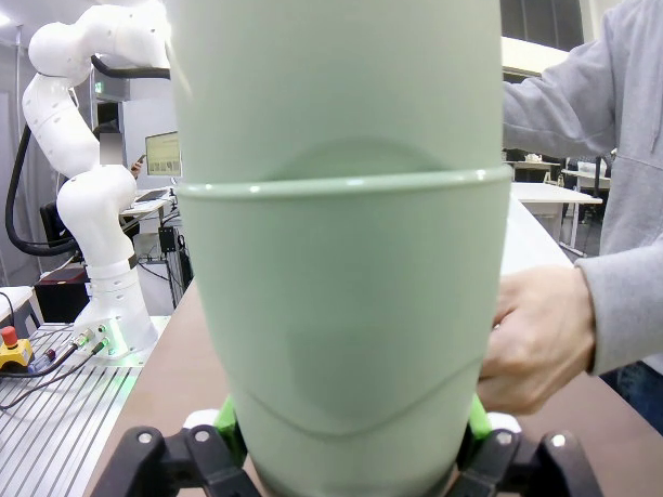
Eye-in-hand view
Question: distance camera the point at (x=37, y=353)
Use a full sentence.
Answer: The distance from the camera to the point at (x=37, y=353) is 724 mm.

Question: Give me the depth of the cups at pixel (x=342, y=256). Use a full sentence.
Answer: The cups at pixel (x=342, y=256) are at a depth of 57 mm.

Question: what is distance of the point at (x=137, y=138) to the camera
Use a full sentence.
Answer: From the lens, the point at (x=137, y=138) is about 5473 mm away.

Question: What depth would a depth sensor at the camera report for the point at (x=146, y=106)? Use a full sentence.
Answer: The camera's distance to the point at (x=146, y=106) comes out to 5306 mm.

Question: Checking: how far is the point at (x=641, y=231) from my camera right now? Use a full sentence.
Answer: The camera is separated from the point at (x=641, y=231) by 414 mm.

